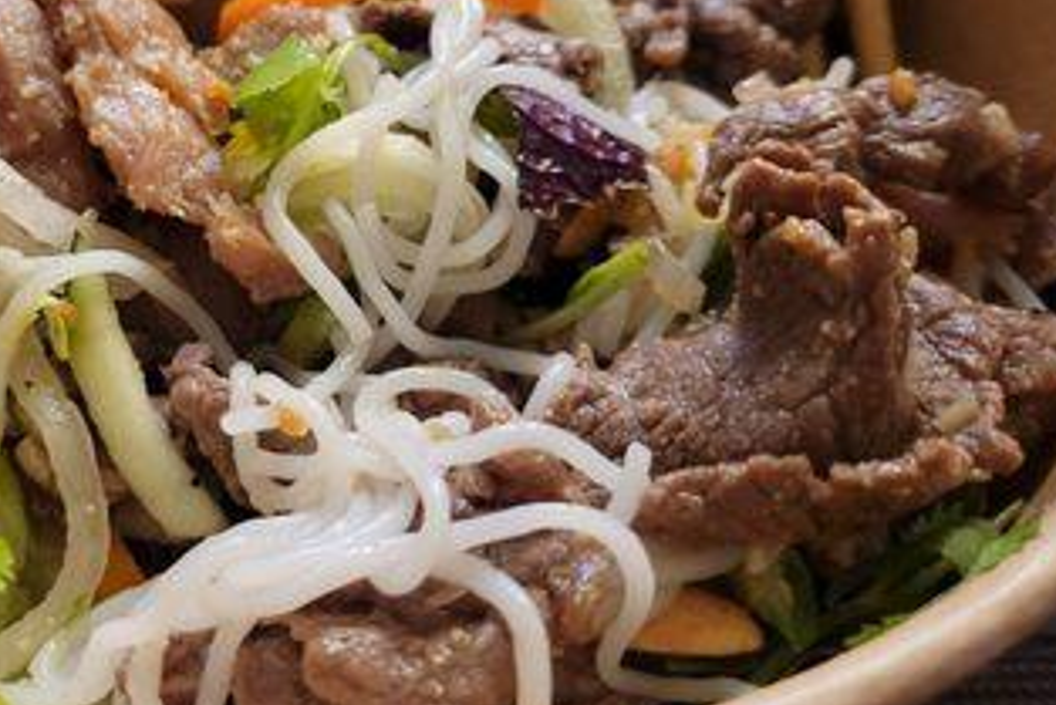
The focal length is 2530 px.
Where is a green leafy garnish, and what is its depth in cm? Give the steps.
Pixel: (878, 581)
Edge pixels: (750, 676), (1030, 517)
Size in pixels = √((1030 − 750)² + (676 − 517)²) = 322 px
True size ≈ 3.1 cm
Distance = focal length × true size ÷ size in pixels = 2530 × 3.1 ÷ 322 = 24.4 cm
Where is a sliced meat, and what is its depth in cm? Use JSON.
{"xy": [828, 382], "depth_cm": 23.8}
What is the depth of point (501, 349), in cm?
25.8
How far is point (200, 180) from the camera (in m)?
0.254
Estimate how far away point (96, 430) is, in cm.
25.0
